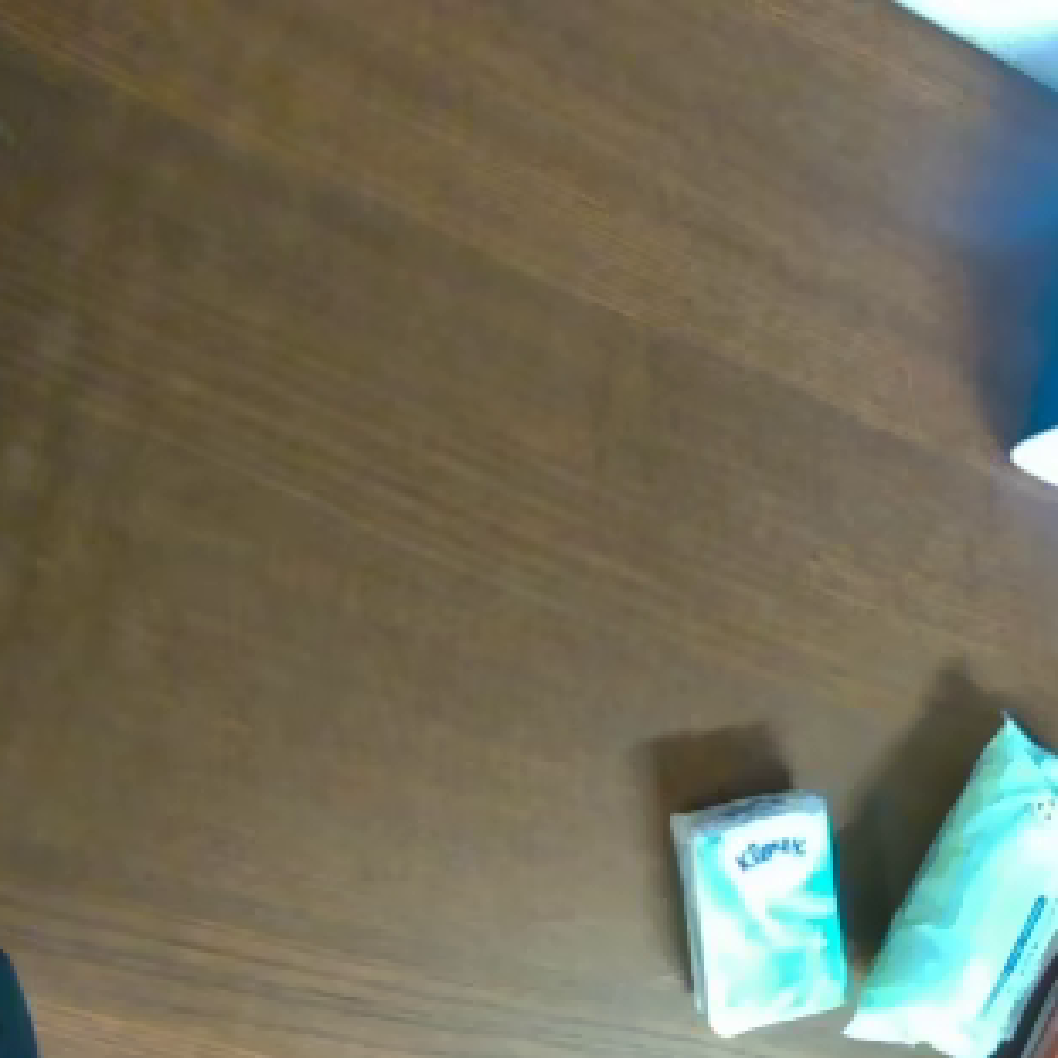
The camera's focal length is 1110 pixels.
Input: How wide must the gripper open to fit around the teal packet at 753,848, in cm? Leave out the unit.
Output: 5
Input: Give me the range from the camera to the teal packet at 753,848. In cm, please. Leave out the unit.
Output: 38
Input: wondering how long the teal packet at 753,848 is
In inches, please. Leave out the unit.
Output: 3
